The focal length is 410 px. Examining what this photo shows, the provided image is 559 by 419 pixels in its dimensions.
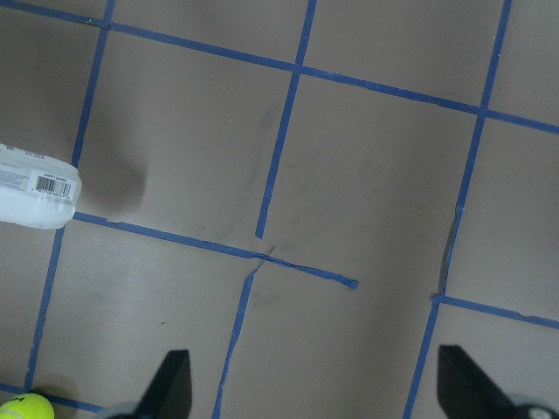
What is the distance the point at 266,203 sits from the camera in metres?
0.509

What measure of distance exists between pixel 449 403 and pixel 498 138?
456mm

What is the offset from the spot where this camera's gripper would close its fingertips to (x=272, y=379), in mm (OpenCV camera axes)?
(-22, 158, 359)

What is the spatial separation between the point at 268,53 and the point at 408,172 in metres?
0.228

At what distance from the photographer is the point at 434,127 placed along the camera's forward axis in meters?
0.505

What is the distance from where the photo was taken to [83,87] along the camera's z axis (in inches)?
19.71

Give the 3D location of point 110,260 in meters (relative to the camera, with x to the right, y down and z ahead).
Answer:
(-0.214, 0.063, 0.511)

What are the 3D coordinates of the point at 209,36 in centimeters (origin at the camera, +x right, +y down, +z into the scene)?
(-8.8, -21.5, 49.9)

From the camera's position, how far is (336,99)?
1.650 feet

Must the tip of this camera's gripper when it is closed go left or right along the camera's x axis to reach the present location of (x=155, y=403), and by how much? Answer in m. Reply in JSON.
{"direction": "left", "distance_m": 0.047}

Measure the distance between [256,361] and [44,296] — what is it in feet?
0.925

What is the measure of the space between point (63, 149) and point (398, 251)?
439 mm

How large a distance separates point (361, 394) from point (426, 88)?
397 millimetres

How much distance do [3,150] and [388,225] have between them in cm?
43.4

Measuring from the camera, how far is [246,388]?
0.520 m

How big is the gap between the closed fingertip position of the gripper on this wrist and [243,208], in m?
0.359

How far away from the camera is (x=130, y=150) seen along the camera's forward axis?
19.87 inches

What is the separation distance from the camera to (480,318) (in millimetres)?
517

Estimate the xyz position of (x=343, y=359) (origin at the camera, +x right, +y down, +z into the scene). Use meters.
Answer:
(0.081, 0.190, 0.519)

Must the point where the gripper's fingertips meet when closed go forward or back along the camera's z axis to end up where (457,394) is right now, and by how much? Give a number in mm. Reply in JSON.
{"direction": "back", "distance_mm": 32}

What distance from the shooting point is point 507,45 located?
0.501m

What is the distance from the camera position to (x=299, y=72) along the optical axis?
0.501m
